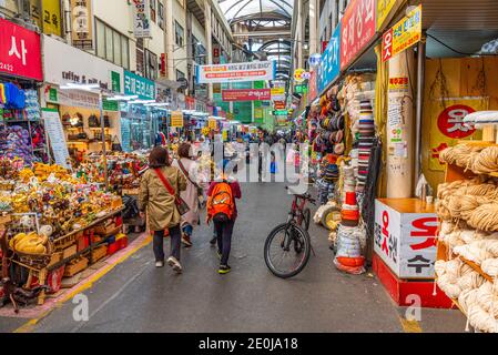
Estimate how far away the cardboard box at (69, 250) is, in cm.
580.7
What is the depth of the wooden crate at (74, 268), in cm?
598.0
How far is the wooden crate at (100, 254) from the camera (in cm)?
672.3
